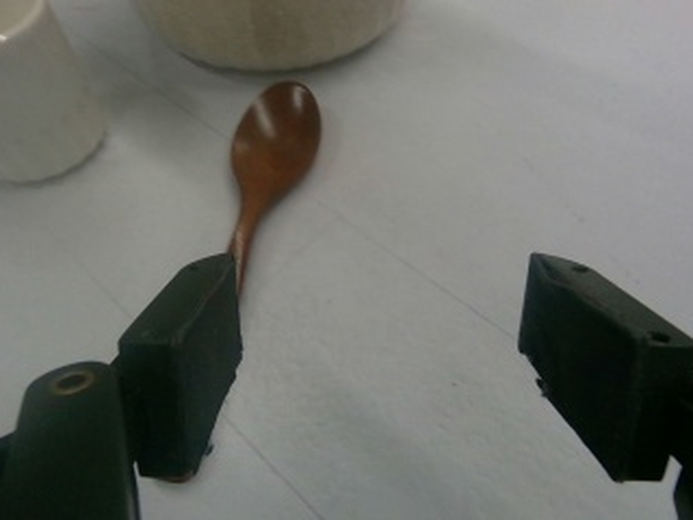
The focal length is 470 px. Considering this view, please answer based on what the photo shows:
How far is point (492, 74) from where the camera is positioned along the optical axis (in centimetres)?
26.7

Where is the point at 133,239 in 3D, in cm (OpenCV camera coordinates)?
(-9.3, -0.9, 20.4)

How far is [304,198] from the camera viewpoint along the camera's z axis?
0.22 meters

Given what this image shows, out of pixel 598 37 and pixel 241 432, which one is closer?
pixel 241 432

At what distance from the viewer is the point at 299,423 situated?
16.2 centimetres

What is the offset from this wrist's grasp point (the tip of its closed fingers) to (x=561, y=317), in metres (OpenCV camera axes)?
(0.032, 0.004, -0.027)

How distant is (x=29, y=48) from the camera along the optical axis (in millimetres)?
178

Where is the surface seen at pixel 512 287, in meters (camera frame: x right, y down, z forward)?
(0.067, 0.011, 0.192)

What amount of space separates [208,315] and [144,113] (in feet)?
0.68

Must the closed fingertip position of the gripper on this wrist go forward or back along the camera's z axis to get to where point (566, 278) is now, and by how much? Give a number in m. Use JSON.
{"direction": "back", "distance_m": 0.026}

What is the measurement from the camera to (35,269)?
0.639 feet

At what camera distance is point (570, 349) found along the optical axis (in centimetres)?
8.3

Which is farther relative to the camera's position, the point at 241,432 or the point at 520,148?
the point at 520,148

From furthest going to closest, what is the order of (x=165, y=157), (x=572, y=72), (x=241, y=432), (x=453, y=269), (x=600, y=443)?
(x=572, y=72) → (x=165, y=157) → (x=453, y=269) → (x=241, y=432) → (x=600, y=443)

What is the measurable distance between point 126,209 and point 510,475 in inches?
7.44

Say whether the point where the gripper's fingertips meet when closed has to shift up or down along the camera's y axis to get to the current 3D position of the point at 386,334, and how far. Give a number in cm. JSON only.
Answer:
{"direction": "down", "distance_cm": 2.2}

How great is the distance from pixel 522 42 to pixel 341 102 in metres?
0.12

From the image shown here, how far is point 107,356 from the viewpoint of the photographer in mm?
174

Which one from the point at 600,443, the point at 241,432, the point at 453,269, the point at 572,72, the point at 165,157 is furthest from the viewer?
the point at 572,72

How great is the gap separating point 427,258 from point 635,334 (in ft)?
0.43

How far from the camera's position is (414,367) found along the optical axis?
17.3 cm

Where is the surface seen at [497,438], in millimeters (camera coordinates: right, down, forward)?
(51, 61, 160)

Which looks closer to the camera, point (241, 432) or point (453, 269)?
point (241, 432)

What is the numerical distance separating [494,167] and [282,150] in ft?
0.33

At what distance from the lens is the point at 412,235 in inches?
8.09

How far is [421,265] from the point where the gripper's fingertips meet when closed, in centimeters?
8.8

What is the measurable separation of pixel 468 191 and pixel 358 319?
83 mm
